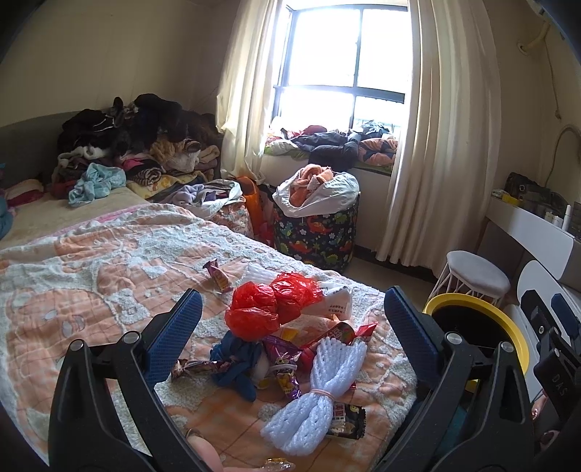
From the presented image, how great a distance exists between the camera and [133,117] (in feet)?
3.80

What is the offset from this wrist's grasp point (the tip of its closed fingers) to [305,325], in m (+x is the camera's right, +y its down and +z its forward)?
(0.023, 0.106, 0.182)

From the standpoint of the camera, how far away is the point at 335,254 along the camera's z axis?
4.198 feet

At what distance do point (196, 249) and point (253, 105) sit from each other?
4.787 feet

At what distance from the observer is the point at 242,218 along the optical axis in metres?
1.50

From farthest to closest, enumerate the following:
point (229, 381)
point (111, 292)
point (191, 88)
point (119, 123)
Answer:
1. point (191, 88)
2. point (119, 123)
3. point (111, 292)
4. point (229, 381)

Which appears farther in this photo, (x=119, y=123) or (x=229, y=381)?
(x=119, y=123)

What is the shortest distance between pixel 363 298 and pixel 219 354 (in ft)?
0.91

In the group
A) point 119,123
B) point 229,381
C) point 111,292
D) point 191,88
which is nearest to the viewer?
point 229,381

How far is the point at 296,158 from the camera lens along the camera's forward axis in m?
1.68

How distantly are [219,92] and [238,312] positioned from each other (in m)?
2.03

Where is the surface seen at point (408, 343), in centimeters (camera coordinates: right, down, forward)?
(5.0, 4.8, 7.7)

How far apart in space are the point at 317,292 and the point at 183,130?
5.322 feet

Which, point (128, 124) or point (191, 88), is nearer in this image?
point (128, 124)

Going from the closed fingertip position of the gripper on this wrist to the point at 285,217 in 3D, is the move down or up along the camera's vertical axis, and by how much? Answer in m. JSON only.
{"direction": "up", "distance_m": 0.113}

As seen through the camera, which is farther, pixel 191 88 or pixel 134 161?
pixel 191 88

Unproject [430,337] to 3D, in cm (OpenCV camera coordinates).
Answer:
(5.2, 3.9, 6.4)

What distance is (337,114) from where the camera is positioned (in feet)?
6.78

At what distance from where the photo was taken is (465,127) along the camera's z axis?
2.982ft

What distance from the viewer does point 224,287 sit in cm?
35.0

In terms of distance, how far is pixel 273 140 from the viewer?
5.703ft

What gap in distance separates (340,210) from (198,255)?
2.864 feet

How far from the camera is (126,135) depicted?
1.14 meters

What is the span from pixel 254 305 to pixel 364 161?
1426mm

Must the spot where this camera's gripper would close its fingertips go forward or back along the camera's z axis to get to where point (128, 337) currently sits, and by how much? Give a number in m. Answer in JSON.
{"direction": "back", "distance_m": 0.073}

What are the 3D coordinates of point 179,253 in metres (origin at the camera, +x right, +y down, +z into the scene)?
(-0.245, 0.049, 0.450)

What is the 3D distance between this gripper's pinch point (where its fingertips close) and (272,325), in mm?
106
